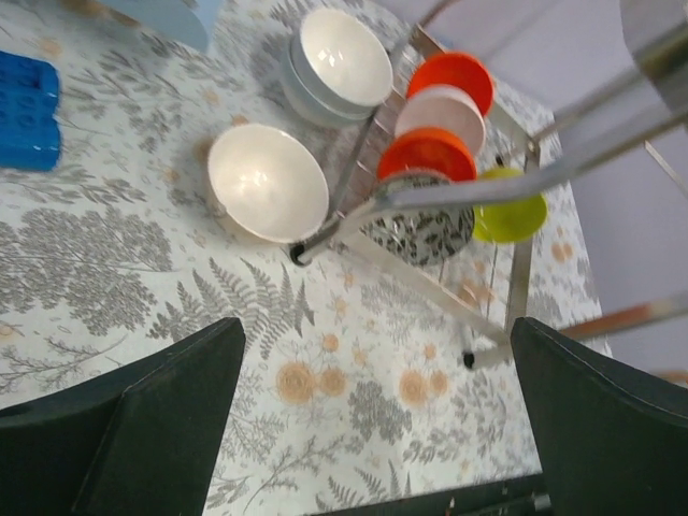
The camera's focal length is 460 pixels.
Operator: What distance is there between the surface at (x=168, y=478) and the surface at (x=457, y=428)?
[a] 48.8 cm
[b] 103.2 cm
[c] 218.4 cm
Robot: [a]
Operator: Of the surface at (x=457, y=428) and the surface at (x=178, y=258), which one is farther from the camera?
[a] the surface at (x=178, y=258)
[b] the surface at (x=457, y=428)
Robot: [b]
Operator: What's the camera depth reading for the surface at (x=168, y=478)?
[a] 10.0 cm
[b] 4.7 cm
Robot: [a]
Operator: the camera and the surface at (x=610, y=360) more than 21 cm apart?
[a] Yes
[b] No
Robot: [b]
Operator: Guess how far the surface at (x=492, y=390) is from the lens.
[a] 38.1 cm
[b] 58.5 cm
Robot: [b]
